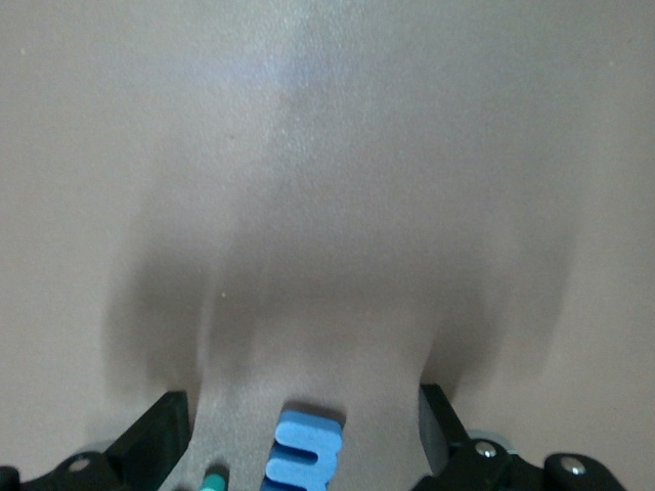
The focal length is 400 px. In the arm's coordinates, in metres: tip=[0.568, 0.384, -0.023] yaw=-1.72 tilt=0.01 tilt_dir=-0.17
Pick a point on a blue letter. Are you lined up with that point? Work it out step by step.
Blue letter: pixel (305, 452)
Where the gripper would land: (303, 391)
Error right in the picture: about 0.001 m
Error up in the picture: about -0.013 m
Picture right, in the arm's axes = (cos(yaw), sin(yaw)) = (cos(-1.72), sin(-1.72)) = (-0.149, -0.989)
Picture up, in the arm's axes = (-sin(yaw), cos(yaw)) = (0.989, -0.149)
Move = error right * picture right + error up * picture up = 0.001 * (-0.149, -0.989) + (-0.013) * (0.989, -0.149) = (-0.013, 0.001) m
Target = tip + move = (0.568, 0.384) + (-0.013, 0.001) = (0.555, 0.385) m
Distance to move = sqrt((-0.013)^2 + 0.001^2) = 0.013 m
Lined up (within 0.02 m)? 0.013 < 0.02, so yes
